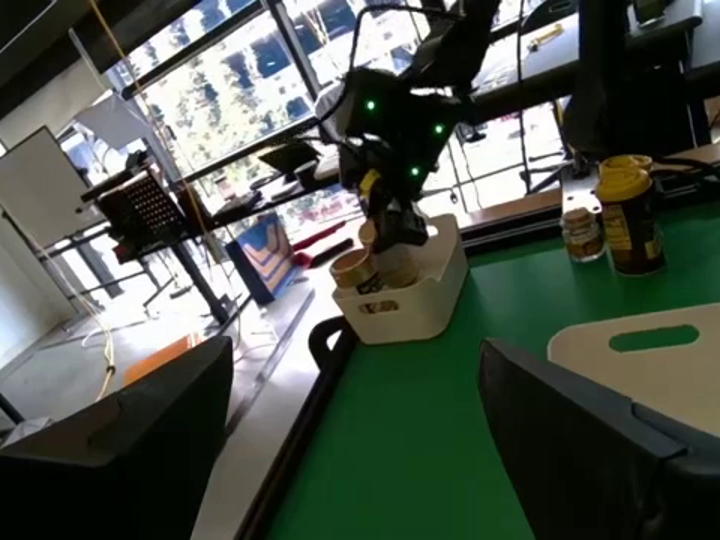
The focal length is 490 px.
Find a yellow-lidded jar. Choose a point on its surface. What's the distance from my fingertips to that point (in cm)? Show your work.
Where the fingertips would meet: pixel (358, 360), depth: about 11.0 cm
Yellow-lidded jar: pixel (624, 189), depth: about 48.9 cm
Forward = object depth - fingertip depth = 48.9 - 11.0 = 37.9 cm
Right of the fingertips: about 30.6 cm
Down from the fingertips: about -10.6 cm
Distance = sqrt(forward^2 + right^2 + down^2) = sqrt(37.9^2 + 30.6^2 + (-10.6)^2) = 49.9 cm
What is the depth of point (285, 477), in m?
0.495
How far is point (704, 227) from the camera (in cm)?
53.9
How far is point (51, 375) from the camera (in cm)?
390.7
